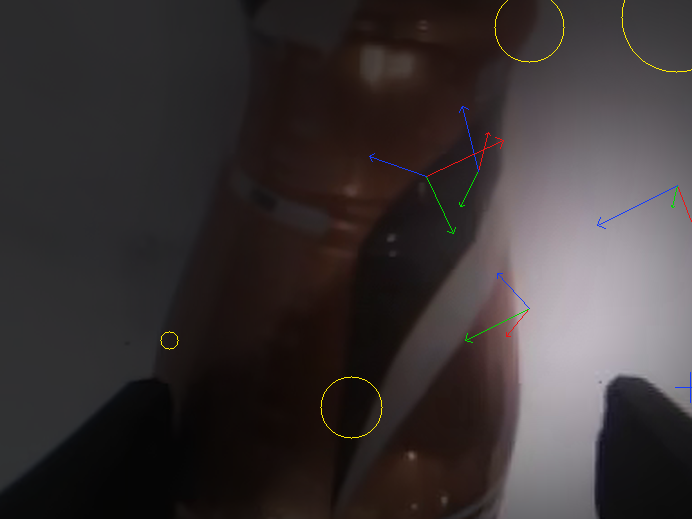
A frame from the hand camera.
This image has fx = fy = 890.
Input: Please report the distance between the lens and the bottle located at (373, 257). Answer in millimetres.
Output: 106 millimetres or so.
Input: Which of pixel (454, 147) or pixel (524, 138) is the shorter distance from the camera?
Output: Pixel (454, 147) is the nearer one.
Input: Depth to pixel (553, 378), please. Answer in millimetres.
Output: 177 millimetres from the camera.
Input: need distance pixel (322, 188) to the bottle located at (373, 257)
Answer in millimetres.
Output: Somewhere around 10 millimetres.
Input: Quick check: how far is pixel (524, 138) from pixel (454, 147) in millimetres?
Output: About 50 millimetres, straight-line.
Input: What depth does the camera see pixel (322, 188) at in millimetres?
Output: About 104 millimetres from the camera.
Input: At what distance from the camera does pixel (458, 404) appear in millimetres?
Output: Depth: 117 millimetres.
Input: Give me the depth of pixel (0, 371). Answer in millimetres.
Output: I'd say 177 millimetres.
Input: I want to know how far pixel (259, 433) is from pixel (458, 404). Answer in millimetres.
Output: I get 26 millimetres.
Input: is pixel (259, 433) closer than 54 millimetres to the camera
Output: Nope.
